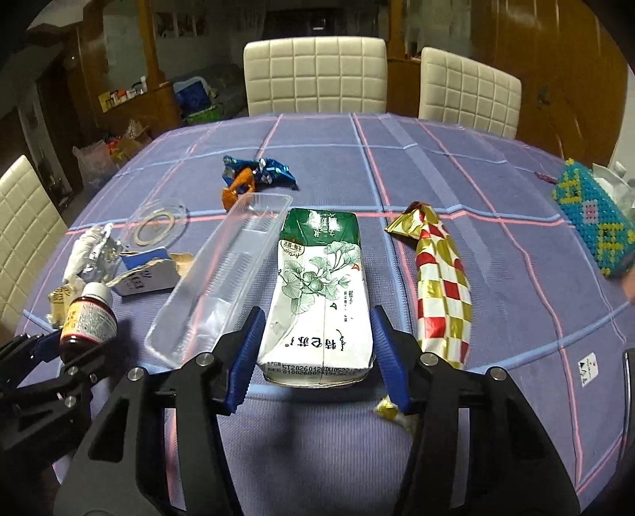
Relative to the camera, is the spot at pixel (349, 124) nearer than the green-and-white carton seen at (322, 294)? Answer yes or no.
No.

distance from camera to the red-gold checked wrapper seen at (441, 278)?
13.4 centimeters.

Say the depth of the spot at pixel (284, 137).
37.8 centimeters.

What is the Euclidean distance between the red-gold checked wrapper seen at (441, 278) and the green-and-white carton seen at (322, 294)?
About 7.4 centimeters apart.

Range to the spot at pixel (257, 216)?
I'd say 23.7 centimeters.

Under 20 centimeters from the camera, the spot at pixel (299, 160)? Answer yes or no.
No.

